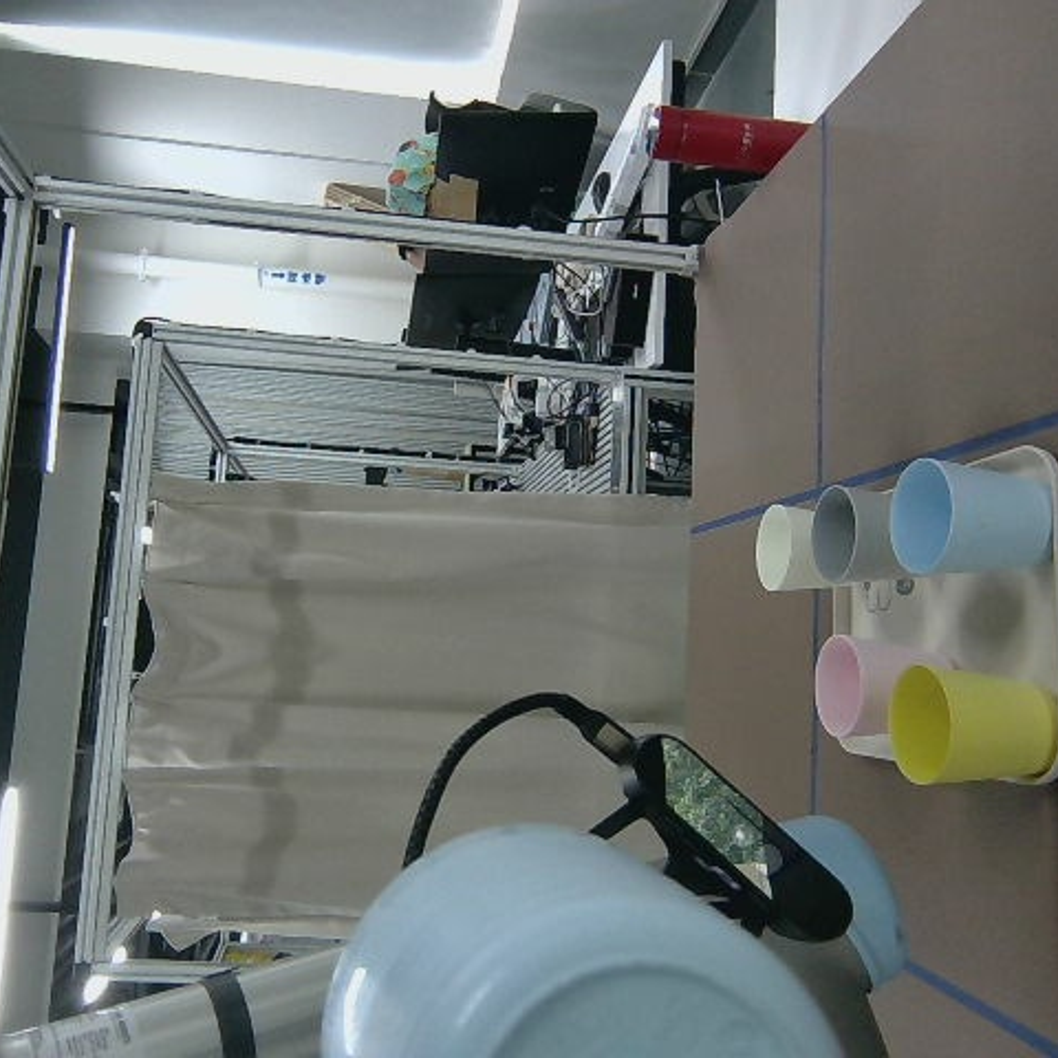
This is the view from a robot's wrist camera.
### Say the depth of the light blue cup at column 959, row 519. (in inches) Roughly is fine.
25 inches from the camera.

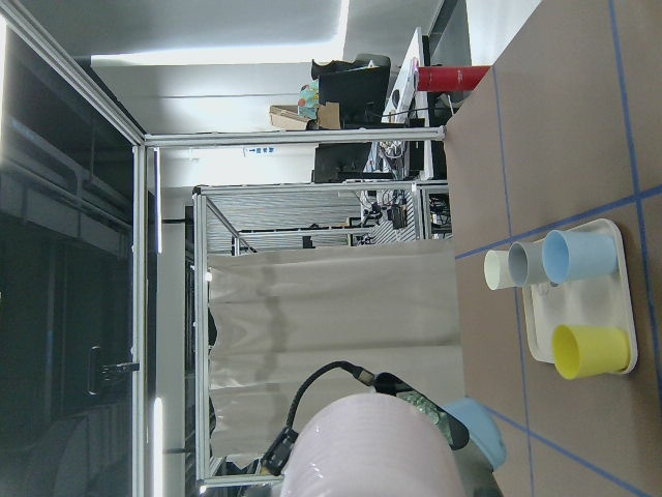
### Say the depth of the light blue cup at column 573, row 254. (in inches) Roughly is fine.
26 inches from the camera.

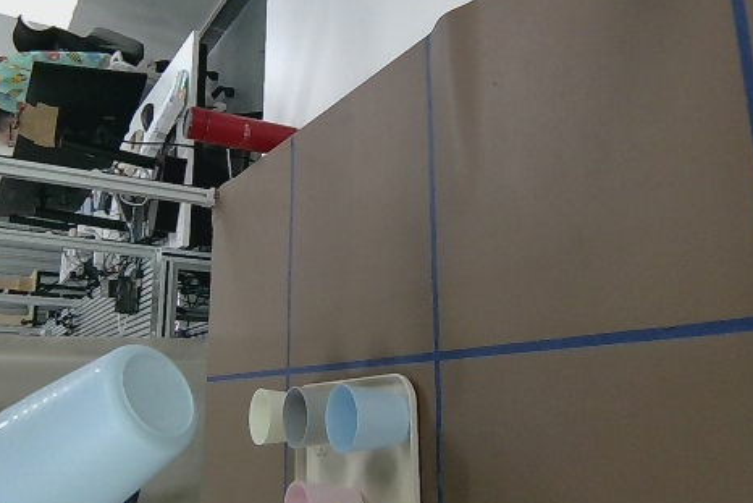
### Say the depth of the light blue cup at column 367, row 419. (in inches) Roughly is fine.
32 inches from the camera.

